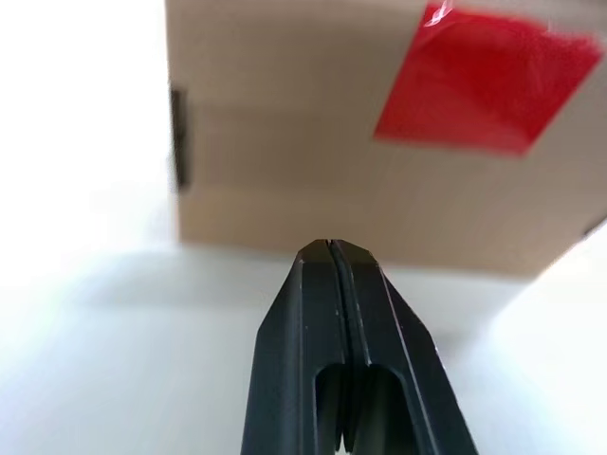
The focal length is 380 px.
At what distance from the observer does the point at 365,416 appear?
0.196 ft

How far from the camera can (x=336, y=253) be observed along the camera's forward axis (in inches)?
3.16

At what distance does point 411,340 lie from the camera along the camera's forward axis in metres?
0.061

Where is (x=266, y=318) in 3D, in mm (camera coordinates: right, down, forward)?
(-6, 16, 66)

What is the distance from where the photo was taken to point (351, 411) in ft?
0.200

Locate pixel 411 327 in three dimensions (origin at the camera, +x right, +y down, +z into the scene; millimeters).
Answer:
(18, 17, 63)

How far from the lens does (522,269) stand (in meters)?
0.141

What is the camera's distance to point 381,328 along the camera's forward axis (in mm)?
61

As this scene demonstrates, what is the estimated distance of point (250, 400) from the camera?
0.054 m

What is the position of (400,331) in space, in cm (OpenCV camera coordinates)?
(1.6, 1.7, 6.2)

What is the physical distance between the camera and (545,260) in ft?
0.451

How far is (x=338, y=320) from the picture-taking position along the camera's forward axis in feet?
0.202
